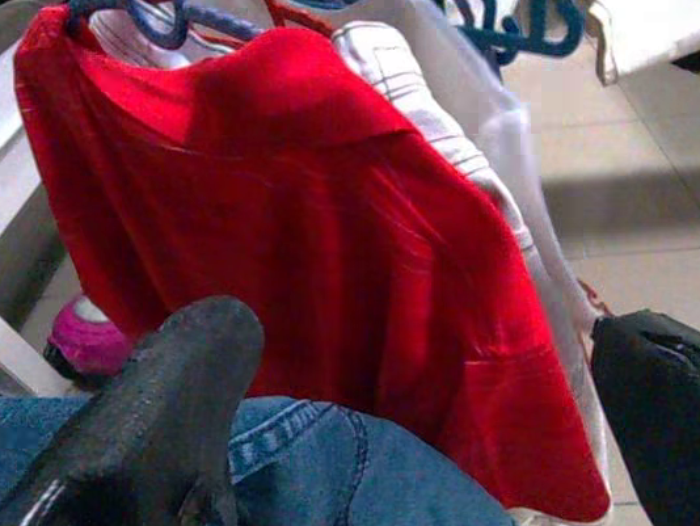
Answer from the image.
Question: Would you say the spot at pixel <197, 186> or the spot at pixel <184, 450> is farther from the camera?
Answer: The spot at pixel <197, 186>

Question: From the camera's point of view, is the spot at pixel <539, 274> or the spot at pixel <642, 318> farther away?
Answer: The spot at pixel <539, 274>

Question: Please compare the spot at pixel <302, 37> and the red shirt at <348, 227> and say which is nearer to the camera.
Answer: The spot at pixel <302, 37>

Question: Need to know if the spot at pixel <496, 436> is further from the camera than the spot at pixel <539, 307>. (Y/N)
Answer: Y

Question: Say how far the spot at pixel <496, 436> is from the red shirt at <348, 227>. [millimetres]
Answer: 144 millimetres

Question: Estimate the true distance between the spot at pixel <642, 318> and the spot at pixel <539, 307>. [millimetres]
Answer: 163 millimetres

Question: Let me check the distance from the spot at pixel <184, 450> to the spot at pixel <539, 274>. [millimetres]
Answer: 240 millimetres

